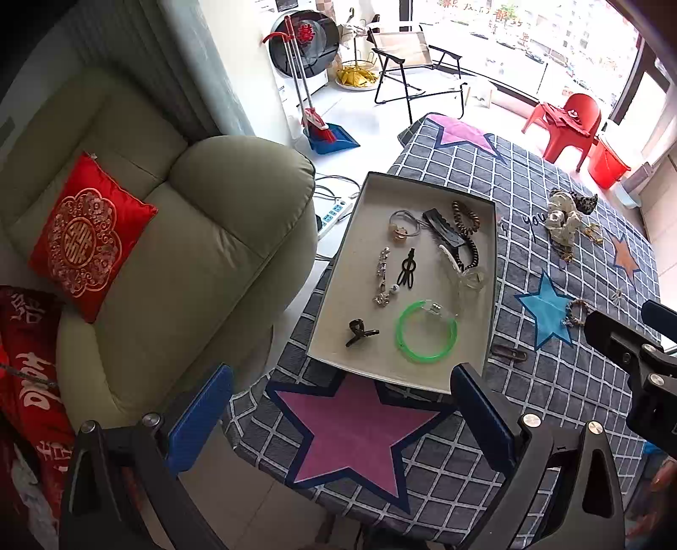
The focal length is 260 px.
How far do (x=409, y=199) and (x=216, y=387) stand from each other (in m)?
0.384

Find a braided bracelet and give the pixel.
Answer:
[576, 312]

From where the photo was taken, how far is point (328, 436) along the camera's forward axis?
283 millimetres

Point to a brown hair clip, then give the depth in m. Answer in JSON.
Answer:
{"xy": [510, 352], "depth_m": 0.294}

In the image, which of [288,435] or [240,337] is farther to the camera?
[240,337]

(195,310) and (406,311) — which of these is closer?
(406,311)

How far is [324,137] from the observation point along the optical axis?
1147 millimetres

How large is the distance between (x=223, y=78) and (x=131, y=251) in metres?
0.581

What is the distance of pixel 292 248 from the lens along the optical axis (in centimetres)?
63.6

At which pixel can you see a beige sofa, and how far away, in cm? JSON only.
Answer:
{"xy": [169, 254], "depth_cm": 50.4}

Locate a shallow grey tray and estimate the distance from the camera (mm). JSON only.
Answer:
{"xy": [339, 275], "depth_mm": 348}

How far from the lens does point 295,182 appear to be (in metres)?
0.515

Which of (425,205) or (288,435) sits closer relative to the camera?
(288,435)

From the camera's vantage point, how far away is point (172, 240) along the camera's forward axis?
20.44 inches

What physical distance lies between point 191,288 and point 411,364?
445 mm

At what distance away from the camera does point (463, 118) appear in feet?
4.253

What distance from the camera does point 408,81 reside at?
1051 mm

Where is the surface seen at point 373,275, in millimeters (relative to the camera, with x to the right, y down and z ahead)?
(43, -18, 350)

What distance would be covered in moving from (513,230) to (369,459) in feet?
1.344

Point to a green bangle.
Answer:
(425, 330)

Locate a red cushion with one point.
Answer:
(87, 239)

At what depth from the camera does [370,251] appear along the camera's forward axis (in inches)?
14.33

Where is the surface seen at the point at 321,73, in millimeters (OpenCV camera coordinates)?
(-142, -1545, 1397)
